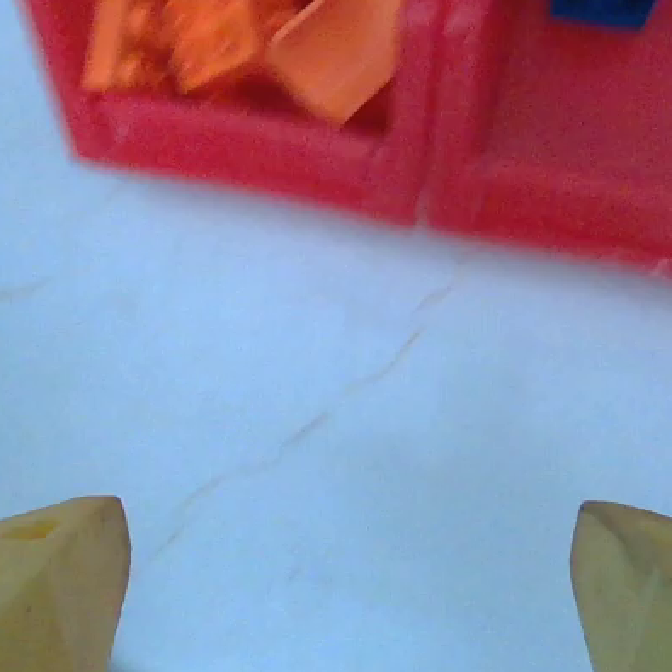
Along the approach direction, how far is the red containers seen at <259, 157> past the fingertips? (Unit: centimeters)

13.0

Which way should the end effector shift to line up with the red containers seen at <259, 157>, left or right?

left

